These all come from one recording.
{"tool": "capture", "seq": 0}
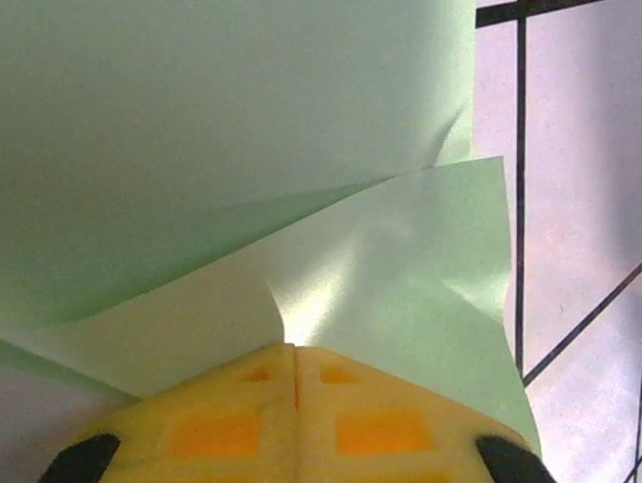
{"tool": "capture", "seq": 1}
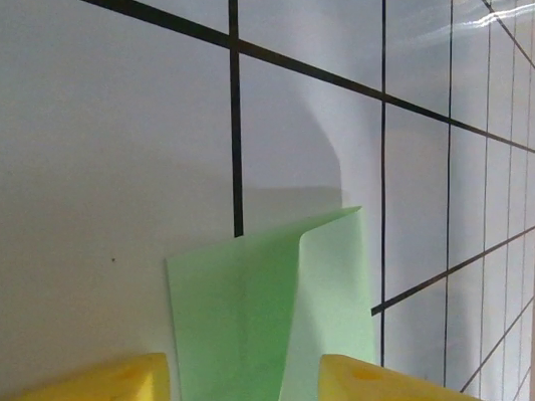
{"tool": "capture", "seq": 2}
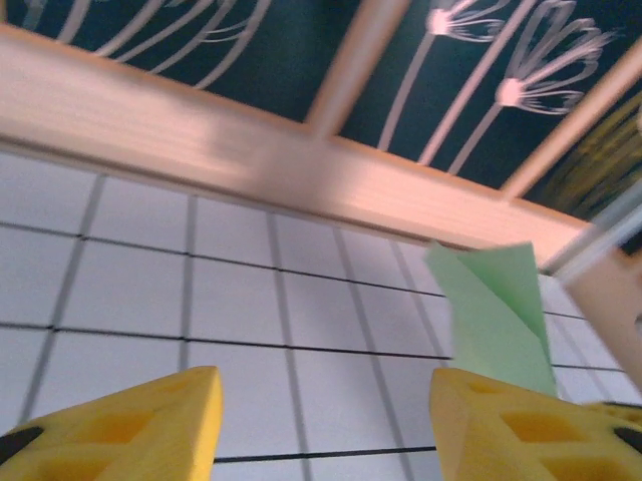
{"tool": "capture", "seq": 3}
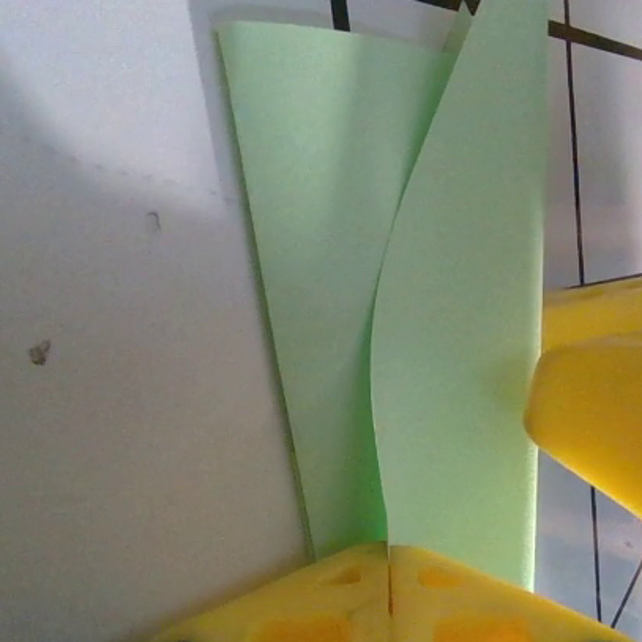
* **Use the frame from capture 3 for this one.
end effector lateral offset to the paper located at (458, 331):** 1.2 centimetres right
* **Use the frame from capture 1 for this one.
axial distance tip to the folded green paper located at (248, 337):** 2.7 centimetres
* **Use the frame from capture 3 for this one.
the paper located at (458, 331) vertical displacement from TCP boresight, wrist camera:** 3.1 centimetres up
